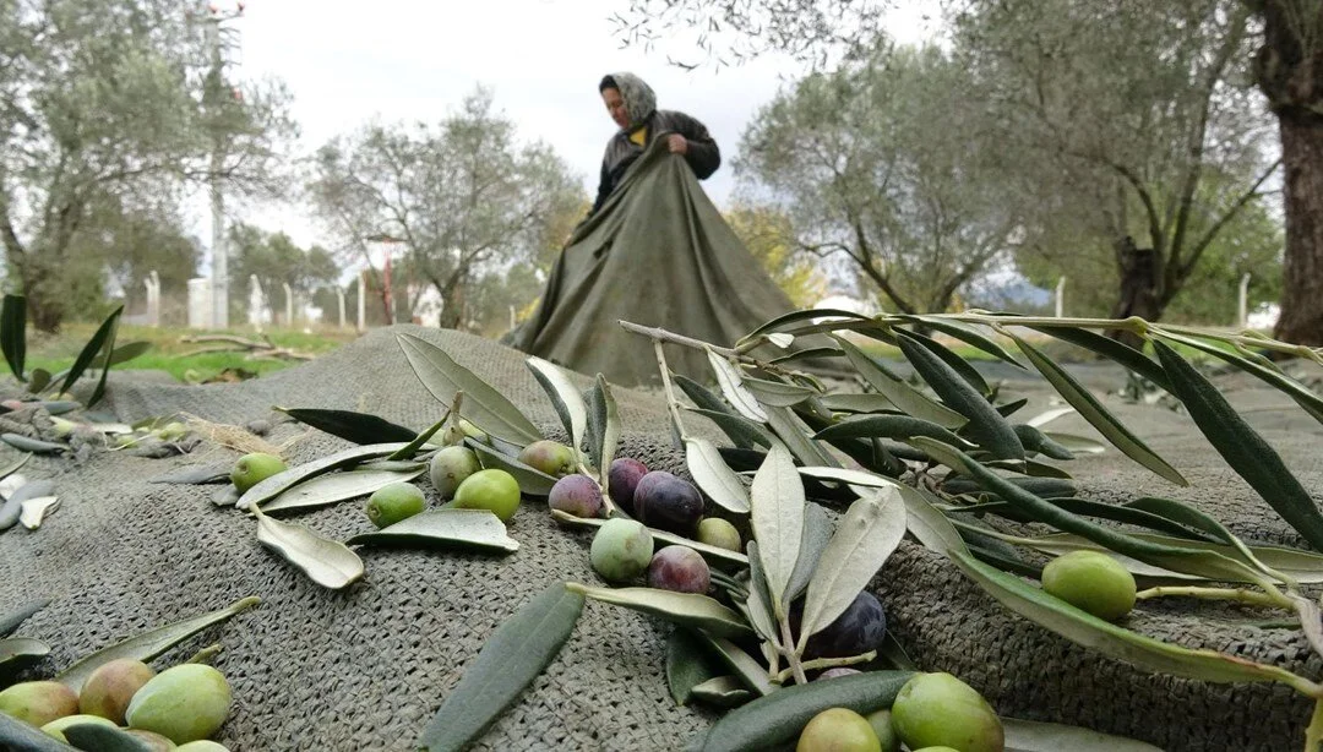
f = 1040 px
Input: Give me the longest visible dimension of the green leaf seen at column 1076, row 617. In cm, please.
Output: About 7.8 centimeters
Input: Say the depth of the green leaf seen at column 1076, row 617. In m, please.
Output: About 0.189 meters
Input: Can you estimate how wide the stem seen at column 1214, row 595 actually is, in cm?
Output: About 0.2 centimeters
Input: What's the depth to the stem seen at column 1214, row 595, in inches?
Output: About 7.8 inches
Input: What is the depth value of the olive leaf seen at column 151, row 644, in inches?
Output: About 8.5 inches
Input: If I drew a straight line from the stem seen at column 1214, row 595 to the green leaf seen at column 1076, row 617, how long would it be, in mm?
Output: About 32 millimeters
